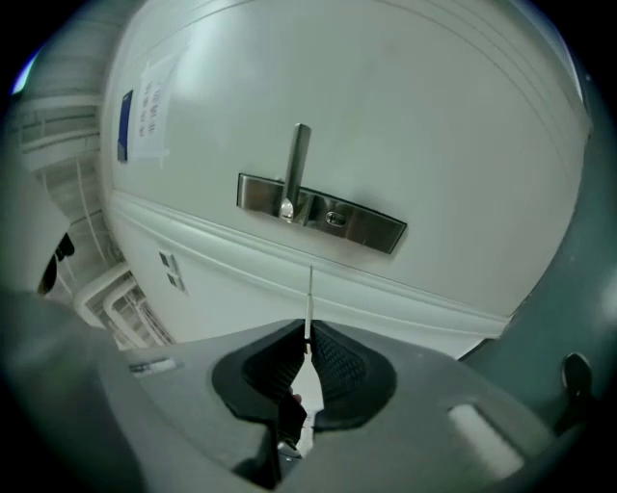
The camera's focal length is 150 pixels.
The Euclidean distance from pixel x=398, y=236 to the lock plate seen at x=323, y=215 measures fourteen centimetres.
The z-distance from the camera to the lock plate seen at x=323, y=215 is twenty-four centimetres.
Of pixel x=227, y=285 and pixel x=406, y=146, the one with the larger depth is pixel x=227, y=285.
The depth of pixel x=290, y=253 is thirty centimetres.
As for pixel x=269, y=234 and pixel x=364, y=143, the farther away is pixel x=269, y=234.
